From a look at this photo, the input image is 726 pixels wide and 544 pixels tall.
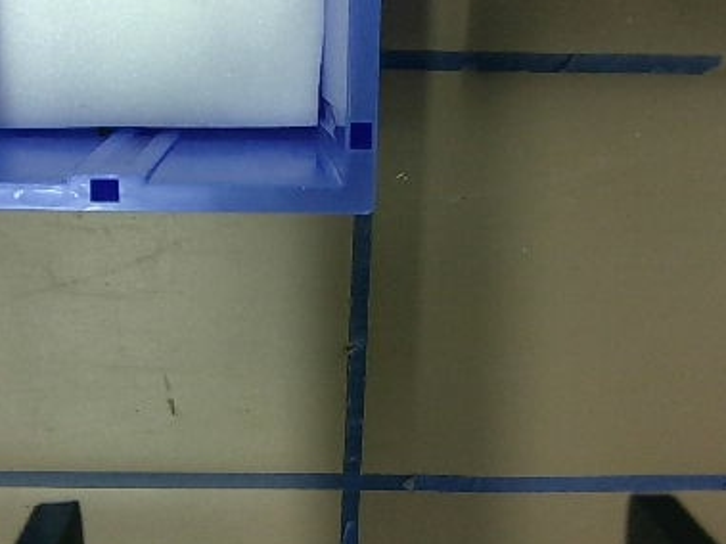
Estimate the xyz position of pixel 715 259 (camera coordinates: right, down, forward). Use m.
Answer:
(0.188, -0.008, 0.496)

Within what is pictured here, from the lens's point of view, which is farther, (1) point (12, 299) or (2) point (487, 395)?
(2) point (487, 395)

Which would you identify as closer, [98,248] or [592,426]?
[98,248]

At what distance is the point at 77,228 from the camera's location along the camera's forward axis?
18.01 inches

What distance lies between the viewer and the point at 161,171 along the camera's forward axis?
0.340m

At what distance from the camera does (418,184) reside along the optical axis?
46.9 centimetres

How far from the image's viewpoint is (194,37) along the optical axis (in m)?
0.404

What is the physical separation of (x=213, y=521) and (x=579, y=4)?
344mm

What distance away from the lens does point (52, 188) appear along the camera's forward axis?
1.029 feet

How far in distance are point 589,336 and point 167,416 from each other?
23.6 centimetres

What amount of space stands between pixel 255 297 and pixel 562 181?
6.85 inches

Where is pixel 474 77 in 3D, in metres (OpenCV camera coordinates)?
(0.057, -0.100, 0.457)

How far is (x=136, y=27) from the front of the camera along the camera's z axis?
0.400m

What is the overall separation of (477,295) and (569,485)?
0.126 m

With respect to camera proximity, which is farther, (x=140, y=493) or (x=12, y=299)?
(x=140, y=493)

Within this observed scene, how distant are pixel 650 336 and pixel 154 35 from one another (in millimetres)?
310

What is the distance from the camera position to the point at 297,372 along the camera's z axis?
19.35 inches

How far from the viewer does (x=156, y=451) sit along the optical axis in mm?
496

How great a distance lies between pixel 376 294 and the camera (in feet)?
1.587

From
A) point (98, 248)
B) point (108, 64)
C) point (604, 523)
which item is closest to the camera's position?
point (108, 64)

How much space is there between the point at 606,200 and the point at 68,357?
0.988 ft

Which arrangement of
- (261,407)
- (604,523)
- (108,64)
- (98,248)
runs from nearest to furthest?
(108,64)
(98,248)
(261,407)
(604,523)

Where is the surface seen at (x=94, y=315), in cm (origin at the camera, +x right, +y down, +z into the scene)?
(-14.5, 2.4, 47.1)
